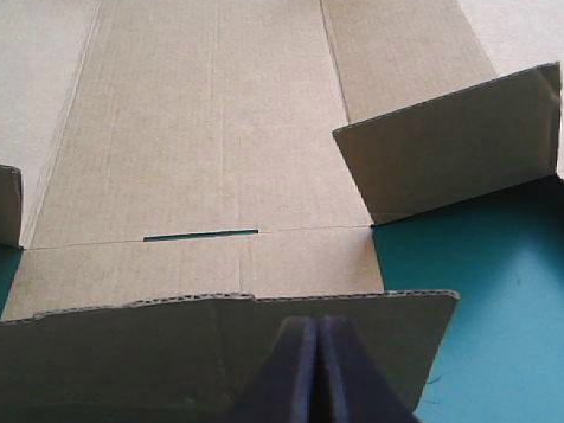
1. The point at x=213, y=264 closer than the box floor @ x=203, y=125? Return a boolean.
True
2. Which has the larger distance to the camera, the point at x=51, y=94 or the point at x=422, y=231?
The point at x=51, y=94.
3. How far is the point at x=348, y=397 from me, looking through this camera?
0.087 m.
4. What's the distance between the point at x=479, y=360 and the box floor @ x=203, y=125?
0.214 m.
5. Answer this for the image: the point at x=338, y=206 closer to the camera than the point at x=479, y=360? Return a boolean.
False
